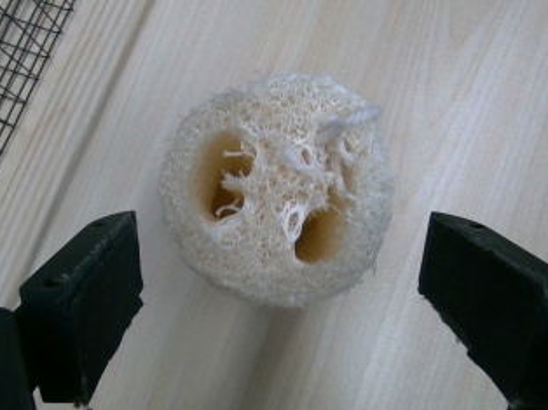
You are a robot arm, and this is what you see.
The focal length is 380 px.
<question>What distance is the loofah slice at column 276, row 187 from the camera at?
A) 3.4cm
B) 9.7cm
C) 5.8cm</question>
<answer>B</answer>
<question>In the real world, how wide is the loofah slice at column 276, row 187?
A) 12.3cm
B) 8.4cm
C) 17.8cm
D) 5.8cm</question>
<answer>D</answer>
